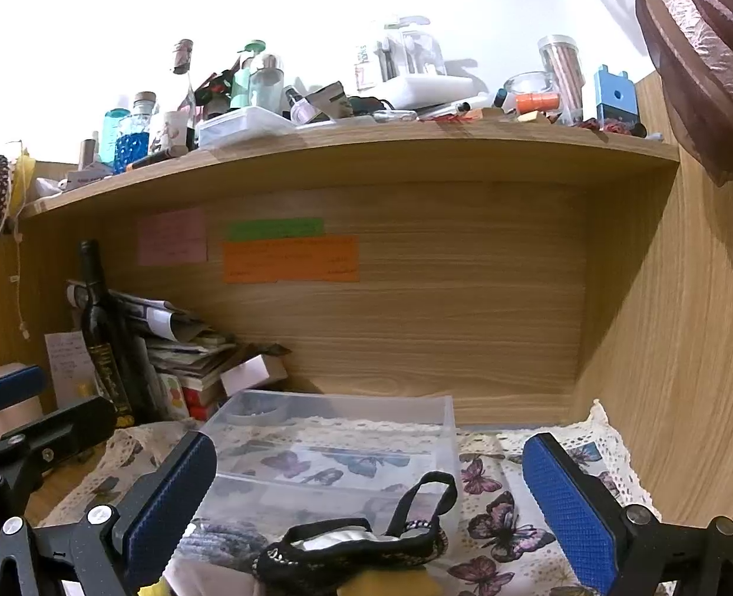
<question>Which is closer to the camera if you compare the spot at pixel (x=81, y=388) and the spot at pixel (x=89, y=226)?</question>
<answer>The closer one is the spot at pixel (x=81, y=388).</answer>
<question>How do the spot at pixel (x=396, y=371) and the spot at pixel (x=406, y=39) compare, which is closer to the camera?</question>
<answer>The spot at pixel (x=406, y=39) is closer to the camera.</answer>
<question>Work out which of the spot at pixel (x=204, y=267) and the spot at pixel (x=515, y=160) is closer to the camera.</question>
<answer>The spot at pixel (x=515, y=160), I think.</answer>
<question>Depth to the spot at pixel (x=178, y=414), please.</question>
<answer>44.3 centimeters.</answer>
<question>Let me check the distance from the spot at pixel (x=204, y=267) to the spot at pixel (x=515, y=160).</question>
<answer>45.4 centimeters or so.</answer>
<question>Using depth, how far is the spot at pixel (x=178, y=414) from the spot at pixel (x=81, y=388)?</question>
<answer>Approximately 16.1 centimeters.</answer>
